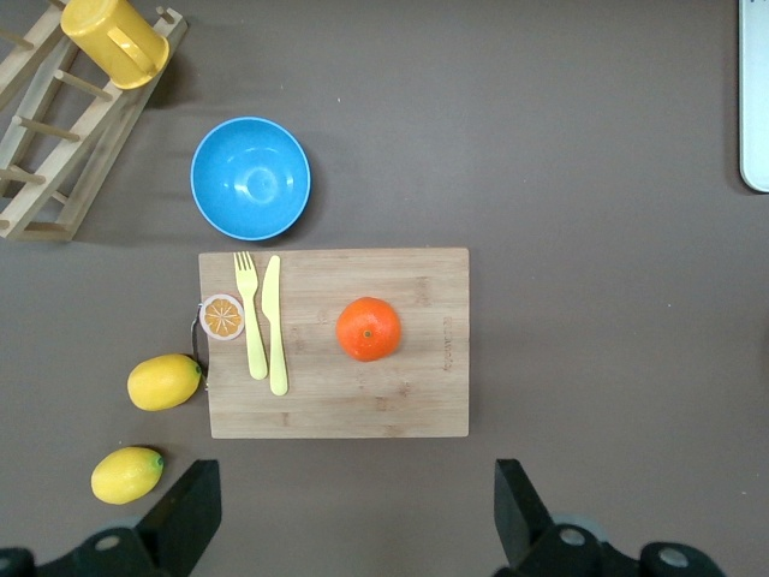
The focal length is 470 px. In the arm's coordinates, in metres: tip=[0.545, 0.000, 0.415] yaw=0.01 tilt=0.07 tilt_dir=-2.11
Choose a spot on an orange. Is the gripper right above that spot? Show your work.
Orange: at (369, 323)
Going straight down, the gripper lands at: (392, 295)
Gap right in the picture ~ -0.023 m
Gap up in the picture ~ -0.023 m
Picture right, in the arm's axes = (cos(yaw), sin(yaw)) = (cos(0.01), sin(0.01)) = (1.000, 0.010)
Picture up, in the arm's axes = (-sin(yaw), cos(yaw)) = (-0.010, 1.000)
Move = gap right * picture right + gap up * picture up = -0.023 * (1.000, 0.010) + (-0.023) * (-0.010, 1.000) = (-0.023, -0.023) m
Goal = tip + move = (0.545, 0.000) + (-0.023, -0.023) = (0.522, -0.023) m
Length of the move = sqrt((-0.023)**2 + (-0.023)**2) = 0.033 m
Lined up (within 0.02 m)? 0.033 >= 0.02, so no
